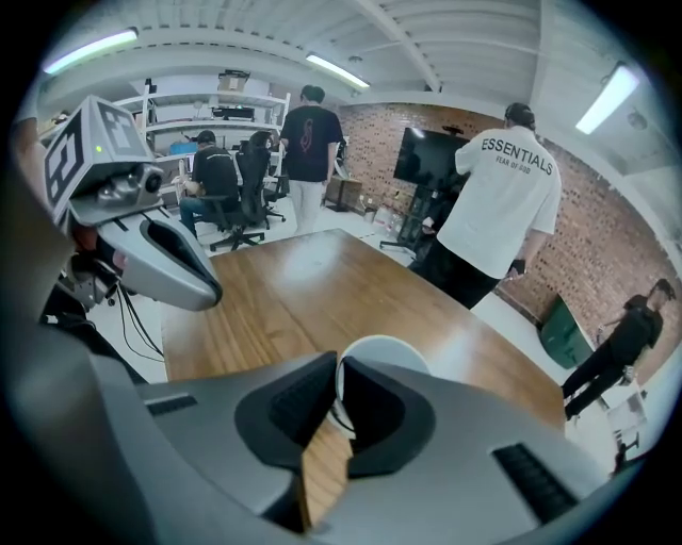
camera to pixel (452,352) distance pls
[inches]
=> 10.4 inches, roughly.
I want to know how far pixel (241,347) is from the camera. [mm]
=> Maybe 211 millimeters.
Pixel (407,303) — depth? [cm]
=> I'd say 36.1 centimeters.
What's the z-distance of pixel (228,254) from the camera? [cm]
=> That's 38.0 centimeters.
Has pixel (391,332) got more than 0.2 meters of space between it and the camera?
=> yes
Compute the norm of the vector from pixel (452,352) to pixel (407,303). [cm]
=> Roughly 14.6 centimeters.
